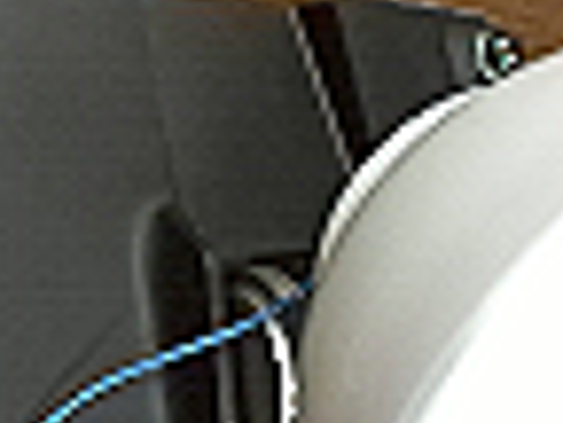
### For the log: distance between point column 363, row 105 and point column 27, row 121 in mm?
~289 mm

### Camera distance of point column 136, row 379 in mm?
~436 mm

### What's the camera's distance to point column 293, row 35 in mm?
~667 mm

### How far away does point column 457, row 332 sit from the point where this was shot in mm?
~113 mm

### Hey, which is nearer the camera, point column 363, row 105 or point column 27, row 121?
Point column 27, row 121

